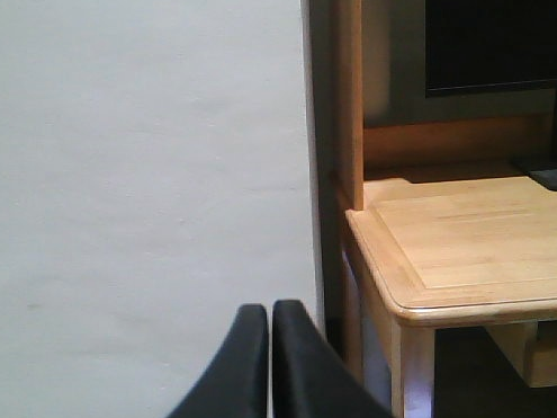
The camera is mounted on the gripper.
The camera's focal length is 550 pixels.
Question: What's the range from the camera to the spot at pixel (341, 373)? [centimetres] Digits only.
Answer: 8.9

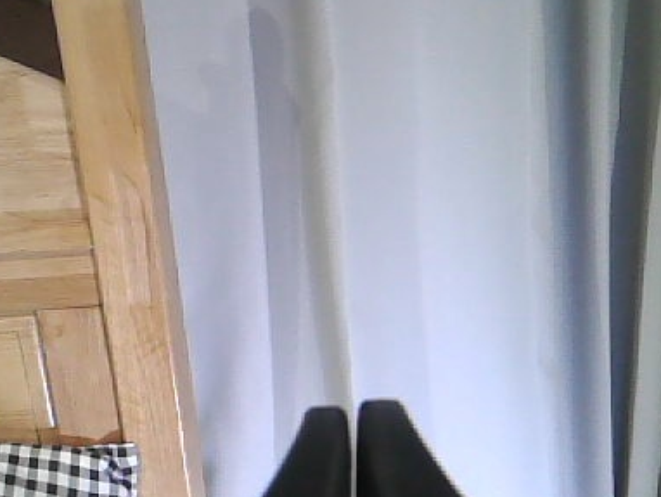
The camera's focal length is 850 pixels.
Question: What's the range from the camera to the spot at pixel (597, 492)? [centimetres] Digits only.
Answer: 108.9

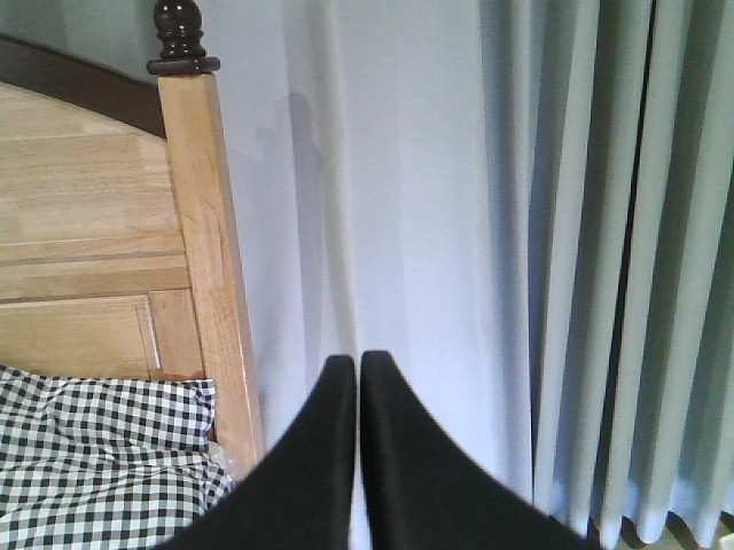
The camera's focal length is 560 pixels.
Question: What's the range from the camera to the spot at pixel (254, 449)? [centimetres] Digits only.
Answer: 89.4

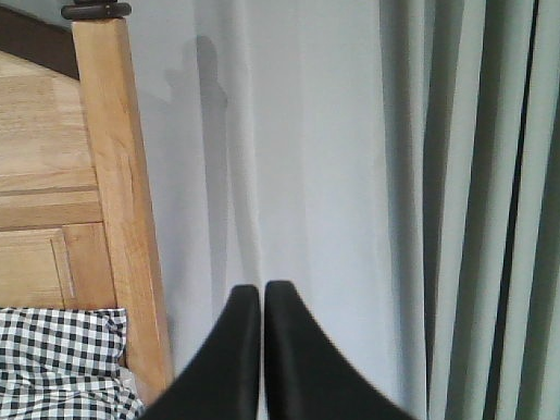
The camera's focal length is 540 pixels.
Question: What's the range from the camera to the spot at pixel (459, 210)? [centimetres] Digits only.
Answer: 103.7

